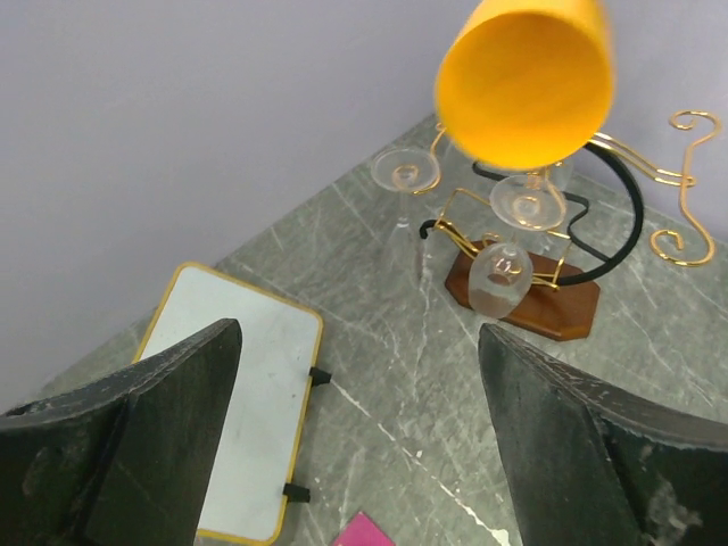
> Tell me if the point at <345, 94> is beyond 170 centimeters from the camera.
No
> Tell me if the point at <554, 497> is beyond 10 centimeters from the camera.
No
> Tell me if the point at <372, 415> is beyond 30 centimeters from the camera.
Yes
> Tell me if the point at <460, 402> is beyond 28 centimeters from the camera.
Yes
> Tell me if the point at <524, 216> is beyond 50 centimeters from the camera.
No
